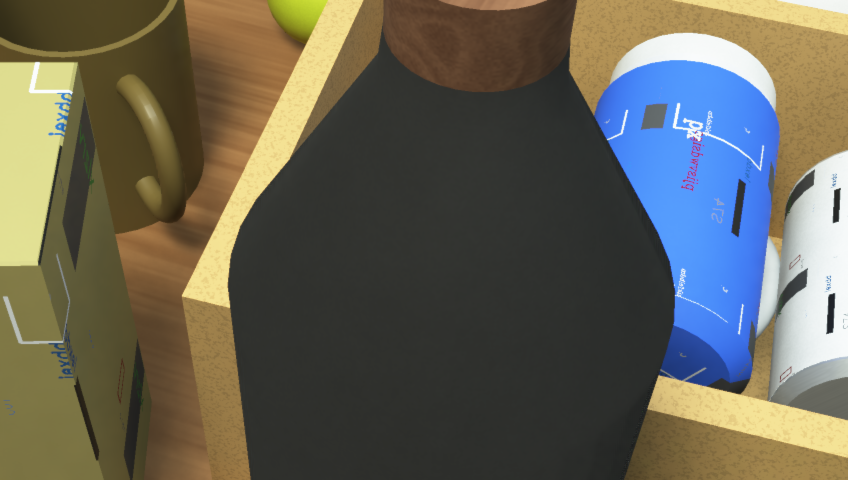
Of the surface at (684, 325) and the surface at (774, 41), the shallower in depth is the surface at (684, 325).
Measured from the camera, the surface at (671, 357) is thirty-nine centimetres away.
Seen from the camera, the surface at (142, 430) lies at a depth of forty-seven centimetres.
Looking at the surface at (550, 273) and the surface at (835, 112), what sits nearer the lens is the surface at (550, 273).
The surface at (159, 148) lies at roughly forty-eight centimetres from the camera.
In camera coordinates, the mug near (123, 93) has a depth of forty-nine centimetres.
